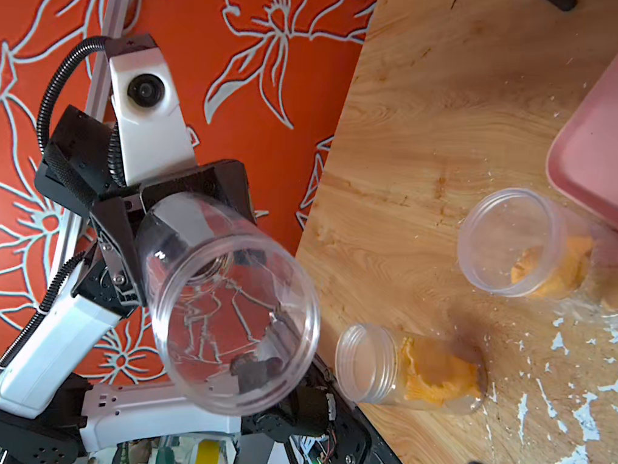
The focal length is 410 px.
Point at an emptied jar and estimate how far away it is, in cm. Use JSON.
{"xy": [399, 369], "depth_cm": 34.8}
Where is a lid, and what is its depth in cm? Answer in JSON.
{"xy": [367, 354], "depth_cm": 34.9}
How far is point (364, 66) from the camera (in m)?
0.726
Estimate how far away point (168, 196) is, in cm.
26.6
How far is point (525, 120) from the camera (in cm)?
40.1
